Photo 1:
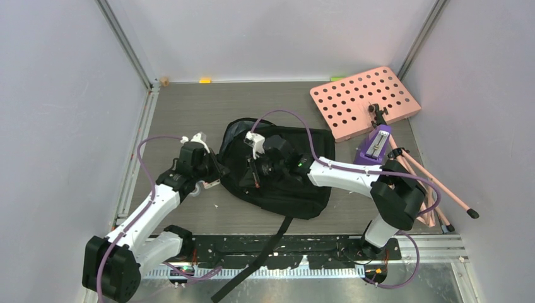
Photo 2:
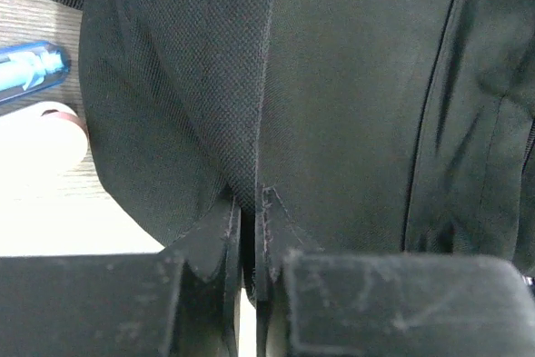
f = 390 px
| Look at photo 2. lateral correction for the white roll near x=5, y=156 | Left |
